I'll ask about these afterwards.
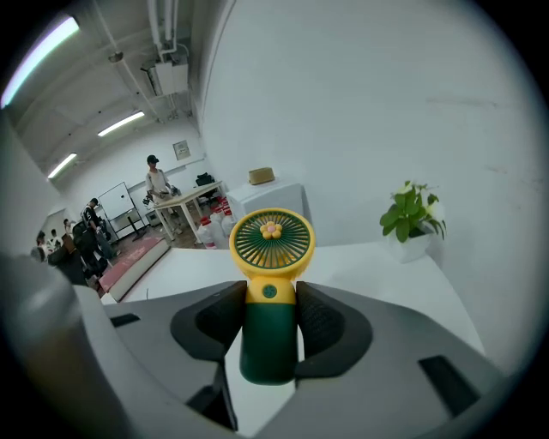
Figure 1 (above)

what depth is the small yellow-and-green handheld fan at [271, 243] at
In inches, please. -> 4.6
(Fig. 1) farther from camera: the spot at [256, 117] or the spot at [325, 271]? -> spot at [256, 117]
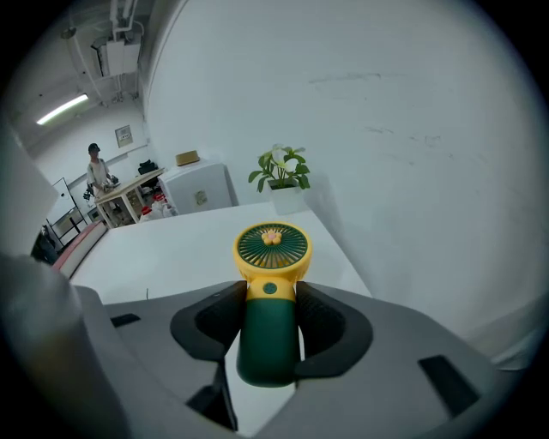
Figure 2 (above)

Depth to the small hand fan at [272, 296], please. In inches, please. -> 3.5
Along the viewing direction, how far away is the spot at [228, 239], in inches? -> 11.2
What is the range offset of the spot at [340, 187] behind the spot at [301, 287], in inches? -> 9.2
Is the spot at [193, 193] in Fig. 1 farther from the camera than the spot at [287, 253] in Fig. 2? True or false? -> True
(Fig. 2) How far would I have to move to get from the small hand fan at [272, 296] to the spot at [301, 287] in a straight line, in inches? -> 0.9
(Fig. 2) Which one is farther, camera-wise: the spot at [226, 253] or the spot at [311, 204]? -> spot at [311, 204]
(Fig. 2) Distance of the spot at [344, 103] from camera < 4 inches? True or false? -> False
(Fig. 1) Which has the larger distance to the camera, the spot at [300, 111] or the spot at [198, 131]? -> spot at [198, 131]
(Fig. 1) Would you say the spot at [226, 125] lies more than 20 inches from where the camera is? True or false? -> True
